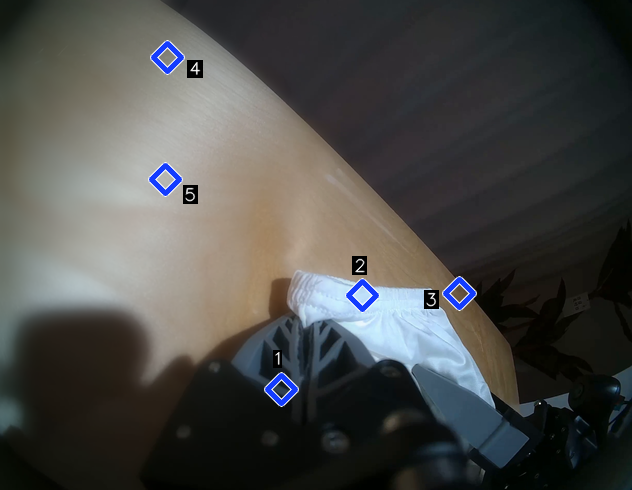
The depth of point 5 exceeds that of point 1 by 0.034 metres.
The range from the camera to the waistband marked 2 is 0.141 metres.
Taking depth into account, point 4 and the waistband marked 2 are 0.186 metres apart.
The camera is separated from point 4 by 0.131 metres.
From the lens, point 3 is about 0.373 metres away.
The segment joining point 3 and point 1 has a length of 0.381 metres.
